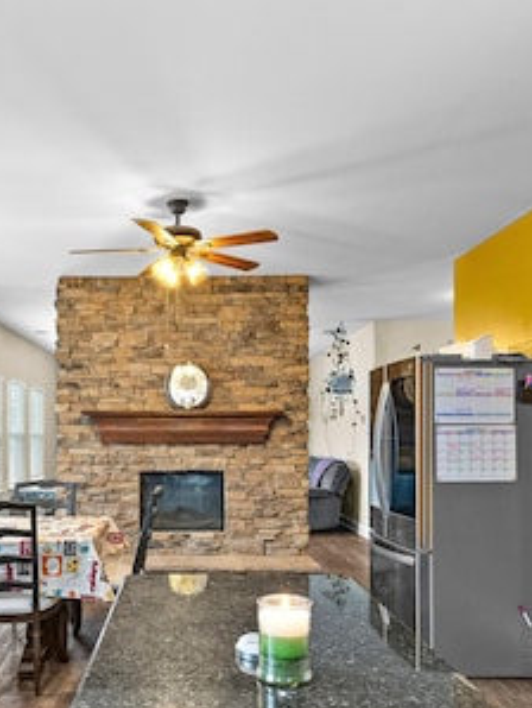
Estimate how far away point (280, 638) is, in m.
1.14
